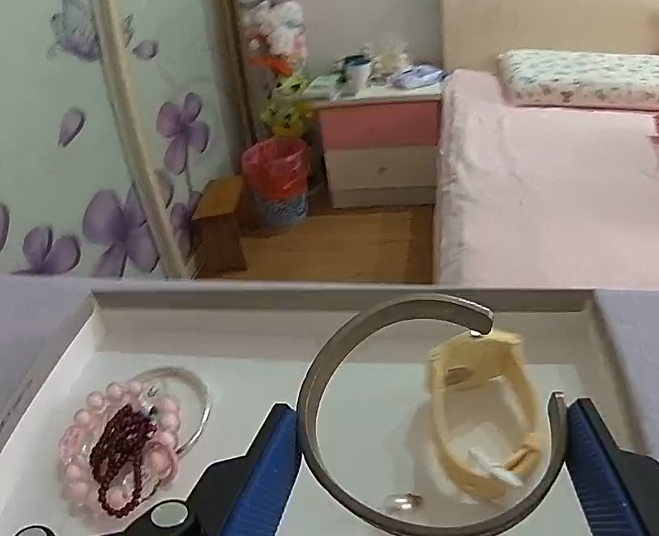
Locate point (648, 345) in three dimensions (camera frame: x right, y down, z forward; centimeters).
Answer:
(18.1, 4.5, 25.0)

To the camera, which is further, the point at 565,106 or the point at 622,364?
the point at 565,106

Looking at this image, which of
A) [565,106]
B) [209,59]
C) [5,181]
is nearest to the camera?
[5,181]

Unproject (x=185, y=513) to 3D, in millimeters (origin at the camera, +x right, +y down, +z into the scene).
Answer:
(-26, 40, 77)

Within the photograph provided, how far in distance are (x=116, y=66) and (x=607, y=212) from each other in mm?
1342

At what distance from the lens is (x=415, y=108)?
1737 millimetres

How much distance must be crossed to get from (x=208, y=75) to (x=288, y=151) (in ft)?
1.47

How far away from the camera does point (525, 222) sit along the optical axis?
0.95 metres

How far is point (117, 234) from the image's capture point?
1423 millimetres

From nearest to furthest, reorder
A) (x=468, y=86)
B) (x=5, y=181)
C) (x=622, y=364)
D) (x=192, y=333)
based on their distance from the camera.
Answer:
(x=622, y=364), (x=192, y=333), (x=5, y=181), (x=468, y=86)

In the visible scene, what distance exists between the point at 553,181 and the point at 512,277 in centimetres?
38.3

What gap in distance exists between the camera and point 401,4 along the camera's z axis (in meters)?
1.85

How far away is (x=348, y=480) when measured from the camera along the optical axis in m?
0.22

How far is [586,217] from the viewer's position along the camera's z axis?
931 millimetres

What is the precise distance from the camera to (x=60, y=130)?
115.9 centimetres

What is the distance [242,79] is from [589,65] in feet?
4.65

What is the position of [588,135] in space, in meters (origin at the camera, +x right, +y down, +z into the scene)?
(0.707, -0.380, 1.261)

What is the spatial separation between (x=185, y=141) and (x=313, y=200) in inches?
24.24

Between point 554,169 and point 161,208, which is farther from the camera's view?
point 161,208

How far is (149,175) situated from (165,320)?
4.302 ft

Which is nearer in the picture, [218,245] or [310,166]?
[218,245]

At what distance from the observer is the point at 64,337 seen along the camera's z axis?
0.989 feet

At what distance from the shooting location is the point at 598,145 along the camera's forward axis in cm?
120.0
